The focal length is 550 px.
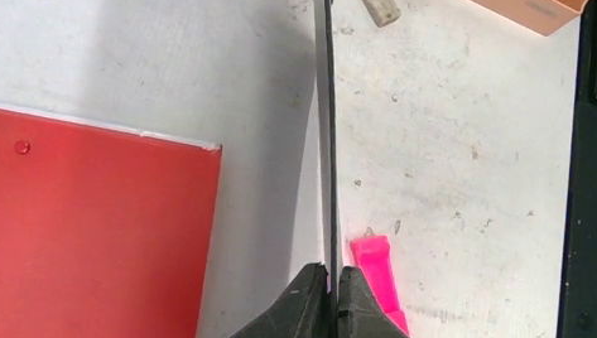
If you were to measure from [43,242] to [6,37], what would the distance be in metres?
0.136

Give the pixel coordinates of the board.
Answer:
[325, 96]

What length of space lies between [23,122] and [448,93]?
1.012 feet

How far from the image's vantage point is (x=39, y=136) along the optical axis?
341 mm

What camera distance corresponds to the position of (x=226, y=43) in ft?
1.340

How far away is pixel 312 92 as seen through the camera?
1.367 feet

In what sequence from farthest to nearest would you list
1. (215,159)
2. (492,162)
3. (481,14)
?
(481,14) → (492,162) → (215,159)

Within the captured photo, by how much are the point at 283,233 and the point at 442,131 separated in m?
0.159

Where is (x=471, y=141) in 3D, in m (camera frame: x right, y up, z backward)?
(0.144, 0.023, -0.445)

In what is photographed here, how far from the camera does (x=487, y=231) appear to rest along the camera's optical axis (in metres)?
0.427

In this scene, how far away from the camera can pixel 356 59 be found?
0.435 m

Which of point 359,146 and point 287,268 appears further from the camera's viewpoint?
point 359,146

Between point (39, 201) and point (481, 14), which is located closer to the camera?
point (39, 201)

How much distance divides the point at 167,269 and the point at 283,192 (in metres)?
0.096

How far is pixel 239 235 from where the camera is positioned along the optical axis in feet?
1.230

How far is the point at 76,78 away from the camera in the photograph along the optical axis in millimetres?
374

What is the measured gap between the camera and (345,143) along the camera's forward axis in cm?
41.4

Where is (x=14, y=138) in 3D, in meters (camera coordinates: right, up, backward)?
(-0.165, 0.017, -0.338)
